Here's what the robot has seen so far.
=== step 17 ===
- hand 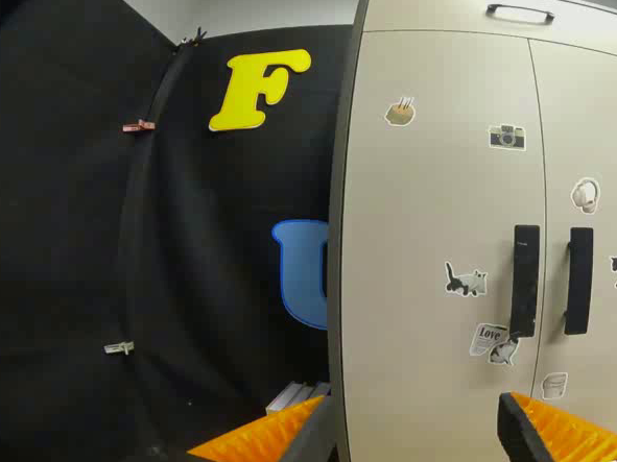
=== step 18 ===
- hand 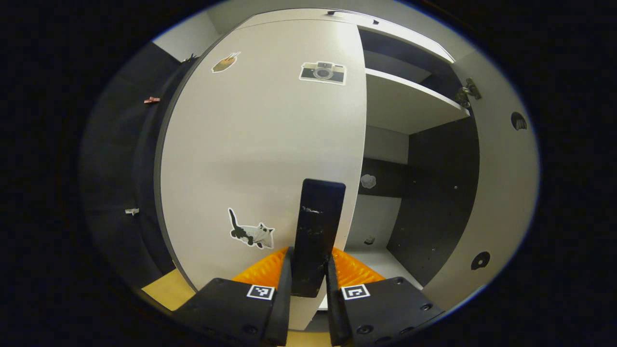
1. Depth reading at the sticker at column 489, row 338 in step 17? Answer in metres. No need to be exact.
0.35 metres
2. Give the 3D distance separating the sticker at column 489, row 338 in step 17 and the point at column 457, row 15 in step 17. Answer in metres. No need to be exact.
0.55 metres
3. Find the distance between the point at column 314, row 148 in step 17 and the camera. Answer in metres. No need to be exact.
0.88 metres
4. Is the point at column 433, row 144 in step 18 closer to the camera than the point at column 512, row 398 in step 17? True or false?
False
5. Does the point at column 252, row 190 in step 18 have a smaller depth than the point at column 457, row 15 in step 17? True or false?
True
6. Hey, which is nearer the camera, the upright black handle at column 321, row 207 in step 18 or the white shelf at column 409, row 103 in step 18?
The upright black handle
